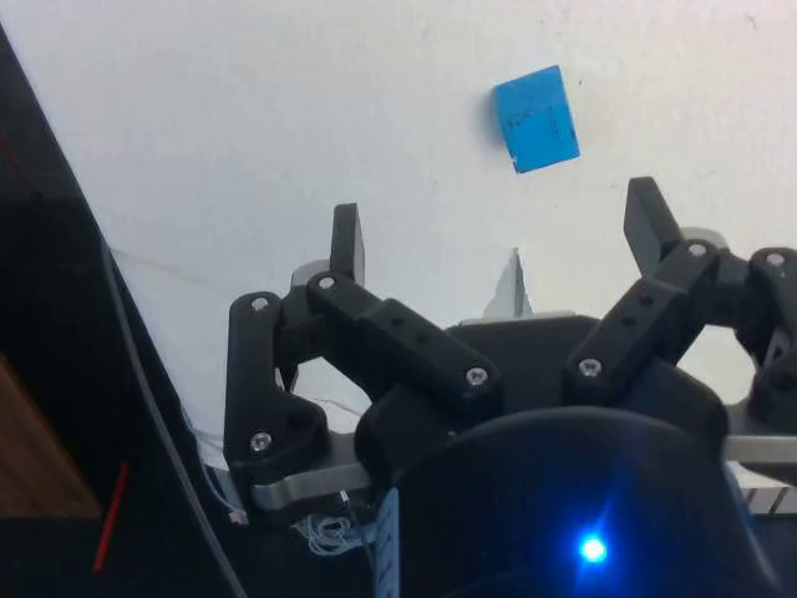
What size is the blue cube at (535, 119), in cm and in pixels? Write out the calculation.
True size: about 6.7 cm
Endpoints: (525, 76), (547, 165)
Apparent size = sqrt((547 - 525)^2 + (165 - 76)^2) = 92 px
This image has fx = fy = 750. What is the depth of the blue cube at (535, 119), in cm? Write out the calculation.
Distance = focal length * true size / apparent size = 750 * 6.7 / 92 = 54.6 cm
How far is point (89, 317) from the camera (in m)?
1.45
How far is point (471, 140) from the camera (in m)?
0.61
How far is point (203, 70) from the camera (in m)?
0.57
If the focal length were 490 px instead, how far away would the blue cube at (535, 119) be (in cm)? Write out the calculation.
Distance = focal length * true size / apparent size = 490 * 6.7 / 92 = 35.7 cm
